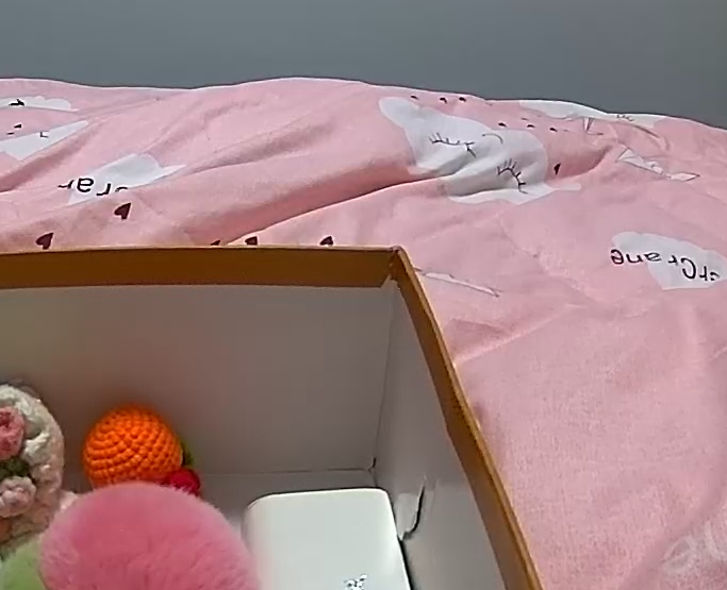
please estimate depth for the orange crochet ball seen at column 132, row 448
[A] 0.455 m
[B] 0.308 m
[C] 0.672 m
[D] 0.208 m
B
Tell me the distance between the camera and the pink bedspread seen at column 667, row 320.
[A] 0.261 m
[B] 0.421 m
B
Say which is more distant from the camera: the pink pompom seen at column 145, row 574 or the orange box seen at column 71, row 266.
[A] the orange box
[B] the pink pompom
A
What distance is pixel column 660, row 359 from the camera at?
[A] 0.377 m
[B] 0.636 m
A
